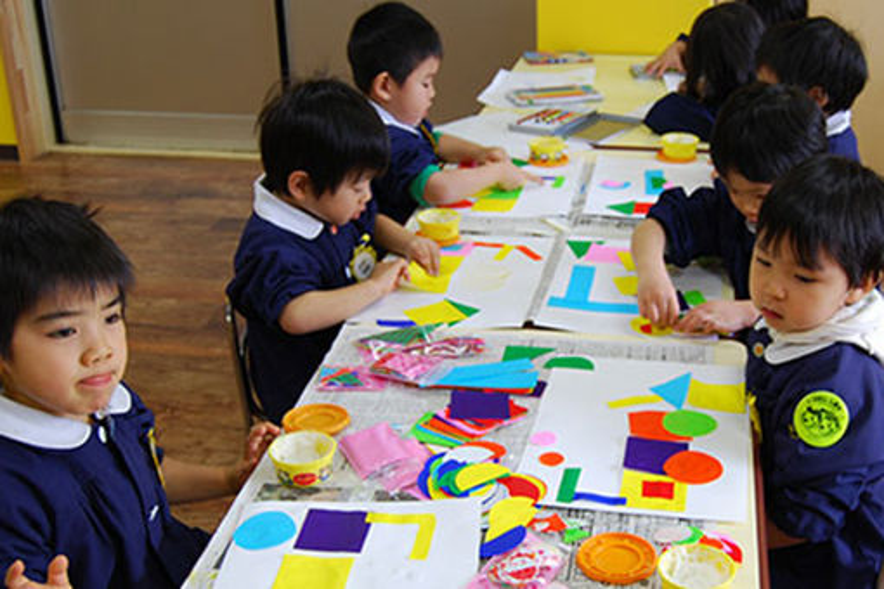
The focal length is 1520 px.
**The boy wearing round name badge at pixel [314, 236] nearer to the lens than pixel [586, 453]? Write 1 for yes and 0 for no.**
0

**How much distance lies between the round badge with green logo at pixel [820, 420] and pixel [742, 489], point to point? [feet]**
0.4 feet

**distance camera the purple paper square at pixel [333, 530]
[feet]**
5.2 feet

